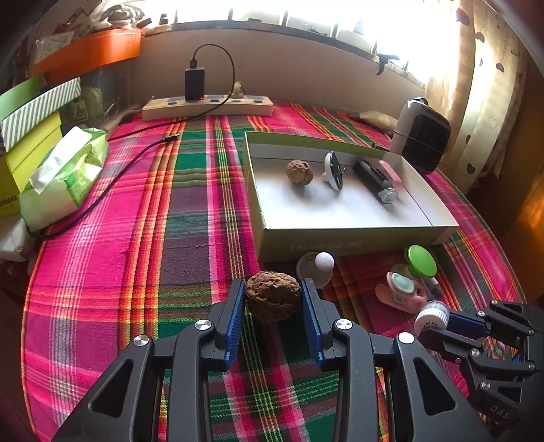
(1) As seen in the frame, should the power strip be carried up or down to reach the green box seen at (339, 240)?
Solution: down
(2) So to get the brown walnut to the power strip, are we moving it closer to the camera or farther from the camera?
Solution: farther
(3) Relative to the photo, should the brown walnut be pushed down or up so it arrives at the power strip?
Solution: up
(4) Consider the power strip. Is the green box seen at (339, 240) to its right or its left in the image?
Solution: right
